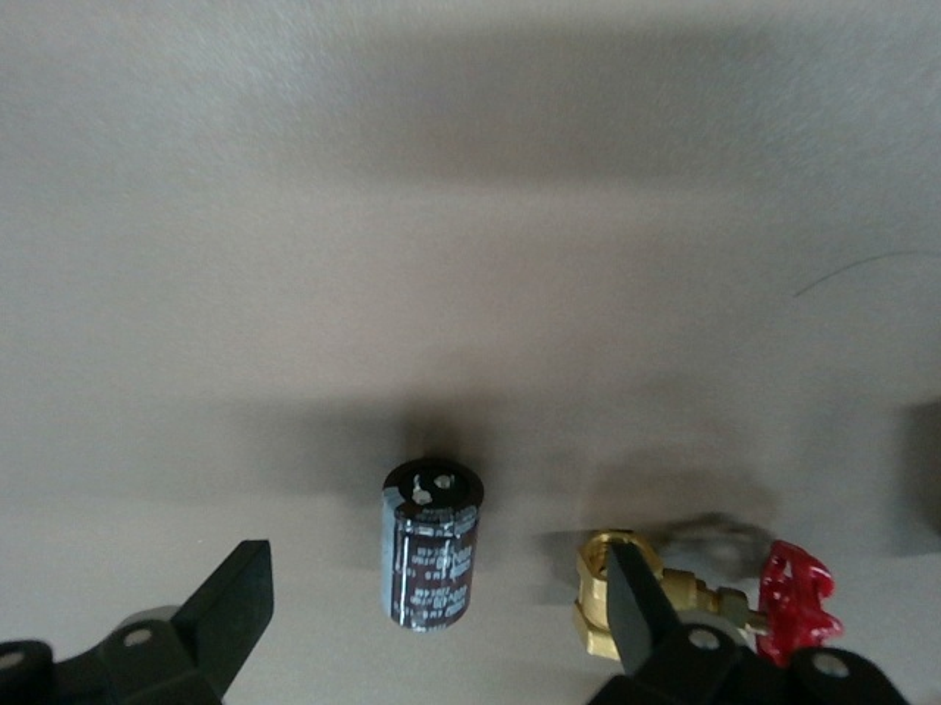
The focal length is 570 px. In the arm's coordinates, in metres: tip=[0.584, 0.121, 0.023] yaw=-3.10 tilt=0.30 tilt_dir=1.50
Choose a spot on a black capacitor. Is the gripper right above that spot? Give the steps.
Black capacitor: at (433, 545)
Going straight down, the gripper lands at: (440, 569)
Offset right in the image ≈ -0.002 m
Offset up in the image ≈ 0.008 m
Image right, in the arm's axes = (cos(yaw), sin(yaw)) = (cos(-3.10), sin(-3.10)) = (-0.999, -0.042)
Image up, in the arm's axes = (-sin(yaw), cos(yaw)) = (0.042, -0.999)
Move = offset right × image right + offset up × image up = -0.002 × (-0.999, -0.042) + 0.008 × (0.042, -0.999) = (0.002, -0.008) m
New position = tip + move = (0.584, 0.121) + (0.002, -0.008) = (0.586, 0.113) m
Distance to move = √(0.002² + (-0.008)²) = 0.008 m
Lined up (within 0.02 m)? 0.008 < 0.02, so yes
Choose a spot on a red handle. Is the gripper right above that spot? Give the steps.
Red handle: at (796, 599)
Going straight down, the gripper lands at: (440, 569)
Offset right in the image ≈ 0.101 m
Offset up in the image ≈ -0.006 m
Image right, in the arm's axes = (cos(yaw), sin(yaw)) = (cos(-3.10), sin(-3.10)) = (-0.999, -0.042)
Image up, in the arm's axes = (-sin(yaw), cos(yaw)) = (0.042, -0.999)
Move = offset right × image right + offset up × image up = 0.101 × (-0.999, -0.042) + (-0.006) × (0.042, -0.999) = (-0.101, 0.002) m
New position = tip + move = (0.584, 0.121) + (-0.101, 0.002) = (0.483, 0.123) m
Distance to move = √((-0.101)² + 0.002²) = 0.101 m
Lined up (within 0.02 m)? 0.101 ≥ 0.02, so no
